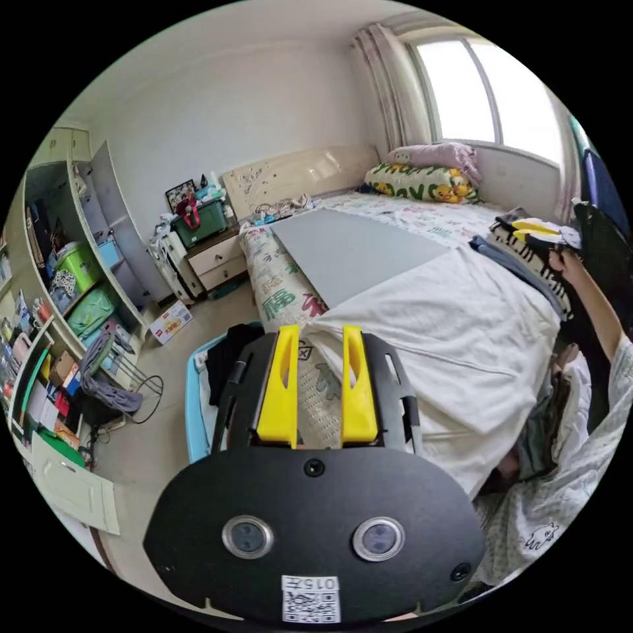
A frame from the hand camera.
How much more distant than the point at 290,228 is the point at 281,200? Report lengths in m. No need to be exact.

0.9

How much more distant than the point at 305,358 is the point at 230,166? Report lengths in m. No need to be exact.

1.7

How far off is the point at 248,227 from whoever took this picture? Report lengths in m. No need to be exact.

2.2

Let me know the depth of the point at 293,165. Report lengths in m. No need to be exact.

2.5

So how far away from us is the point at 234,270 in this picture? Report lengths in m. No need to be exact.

2.4

